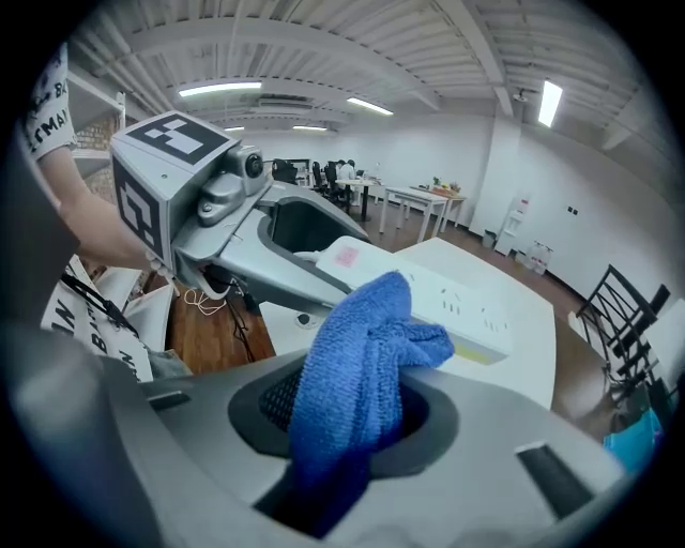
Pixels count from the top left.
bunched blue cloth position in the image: <359, 368>
